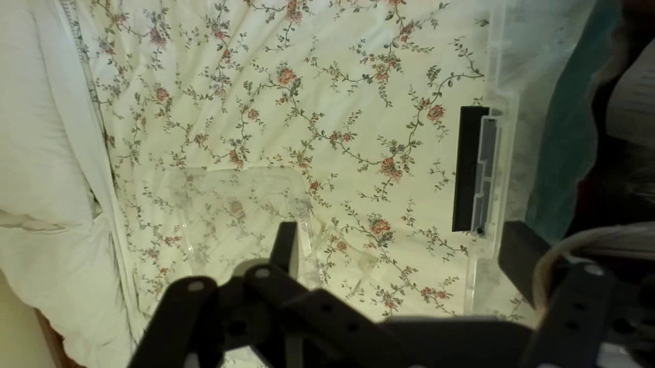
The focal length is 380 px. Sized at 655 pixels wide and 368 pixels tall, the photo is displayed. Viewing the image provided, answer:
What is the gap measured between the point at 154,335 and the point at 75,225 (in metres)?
1.225

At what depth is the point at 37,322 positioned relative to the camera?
55.23 inches

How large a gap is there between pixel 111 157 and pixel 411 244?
2.686 ft

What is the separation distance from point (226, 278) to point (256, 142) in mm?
390

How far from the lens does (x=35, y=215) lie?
1.073 m

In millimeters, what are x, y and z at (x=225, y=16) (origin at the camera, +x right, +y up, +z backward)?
(-189, 310, -678)

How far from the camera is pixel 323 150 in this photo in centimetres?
68.9

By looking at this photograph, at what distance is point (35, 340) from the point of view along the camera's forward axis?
1.404 meters

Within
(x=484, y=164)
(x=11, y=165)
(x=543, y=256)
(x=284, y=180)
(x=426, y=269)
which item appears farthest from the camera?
(x=11, y=165)

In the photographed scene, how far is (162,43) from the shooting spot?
2.548 ft

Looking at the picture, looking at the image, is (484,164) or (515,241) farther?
(484,164)

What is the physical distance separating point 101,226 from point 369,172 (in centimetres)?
87.5

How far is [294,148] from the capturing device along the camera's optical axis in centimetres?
71.9

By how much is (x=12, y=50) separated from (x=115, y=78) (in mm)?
255

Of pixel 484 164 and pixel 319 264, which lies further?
pixel 319 264

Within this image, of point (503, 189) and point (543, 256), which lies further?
point (503, 189)

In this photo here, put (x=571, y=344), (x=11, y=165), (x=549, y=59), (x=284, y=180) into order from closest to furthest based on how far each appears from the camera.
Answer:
(x=571, y=344), (x=549, y=59), (x=284, y=180), (x=11, y=165)

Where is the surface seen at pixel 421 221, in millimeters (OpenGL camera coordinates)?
(157, -59, -644)

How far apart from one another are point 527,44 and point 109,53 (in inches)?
33.82

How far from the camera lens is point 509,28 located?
487mm

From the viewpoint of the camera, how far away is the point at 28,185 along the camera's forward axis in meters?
1.012

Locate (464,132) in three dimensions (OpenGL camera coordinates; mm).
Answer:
(119, 48, -332)

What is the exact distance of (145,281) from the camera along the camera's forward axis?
1.119 metres
